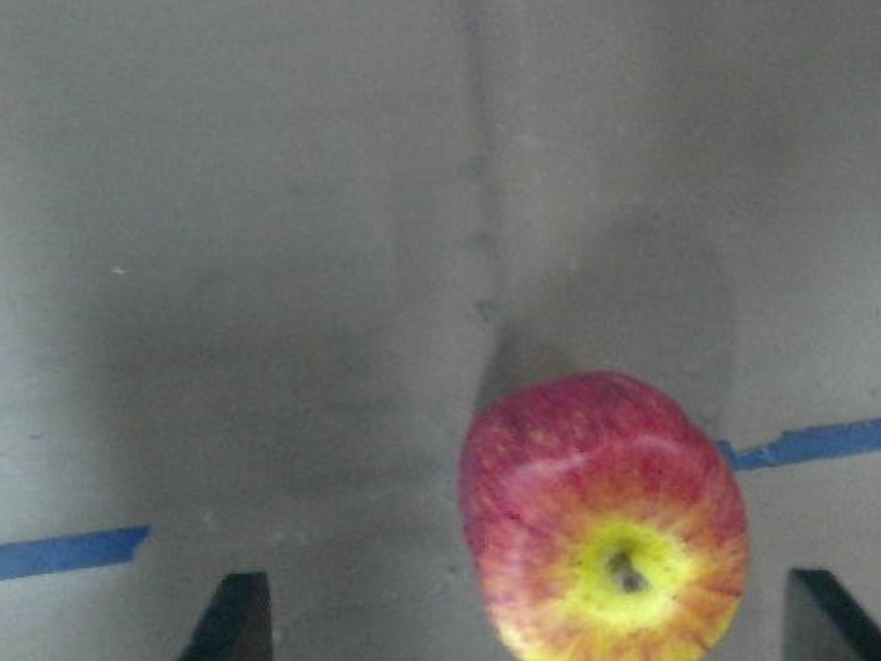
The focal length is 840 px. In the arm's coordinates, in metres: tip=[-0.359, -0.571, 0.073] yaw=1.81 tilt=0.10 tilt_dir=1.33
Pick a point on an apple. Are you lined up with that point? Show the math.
Apple: at (603, 505)
Where the gripper would land: (513, 524)
Gap right in the image ≈ 0.019 m
Gap up in the image ≈ 0.006 m
Image right, in the arm's axes = (cos(yaw), sin(yaw)) = (cos(1.81), sin(1.81)) = (-0.237, 0.972)
Image up, in the arm's axes = (-sin(yaw), cos(yaw)) = (-0.972, -0.237)
Move = gap right × image right + gap up × image up = 0.019 × (-0.237, 0.972) + 0.006 × (-0.972, -0.237) = (-0.010, 0.017) m
New position = tip + move = (-0.359, -0.571) + (-0.010, 0.017) = (-0.369, -0.554) m
Distance to move = √((-0.010)² + 0.017²) = 0.01972 m
Lined up (within 0.02 m)? 0.01972 < 0.02, so yes
